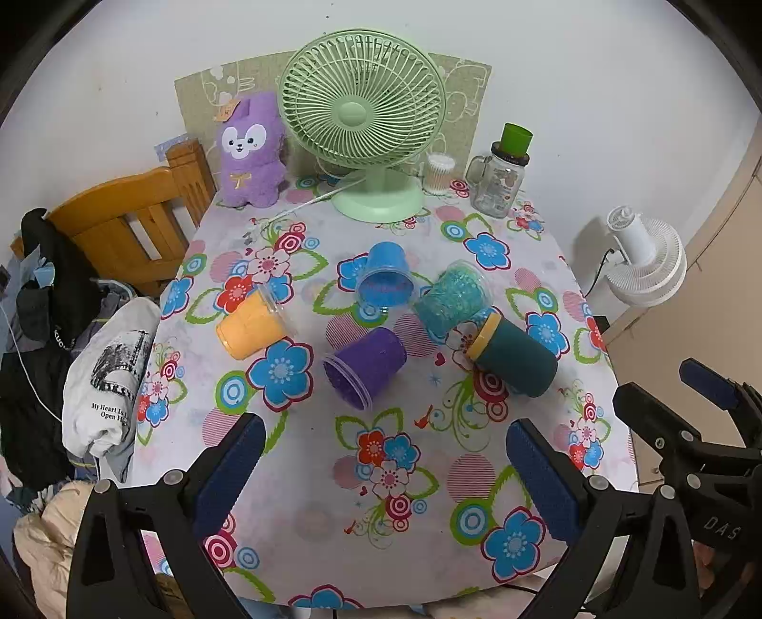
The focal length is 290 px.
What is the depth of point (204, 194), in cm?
49.1
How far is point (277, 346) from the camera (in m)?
0.35
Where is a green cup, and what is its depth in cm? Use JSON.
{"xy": [516, 140], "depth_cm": 38.0}
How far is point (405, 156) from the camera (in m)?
0.36
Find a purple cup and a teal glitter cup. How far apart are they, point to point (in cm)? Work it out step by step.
Purple cup: at (365, 367), depth ≈ 28.0 cm
Teal glitter cup: at (453, 300), depth ≈ 33.9 cm
Difference across the image ≈ 12.3 cm
Depth difference = 33.9 − 28.0 = 5.9 cm
Straight-line distance = √(difference across the image² + depth difference²) = √(12.3² + 5.9²) = 13.6 cm
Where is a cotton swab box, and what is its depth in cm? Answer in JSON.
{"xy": [438, 174], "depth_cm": 50.0}
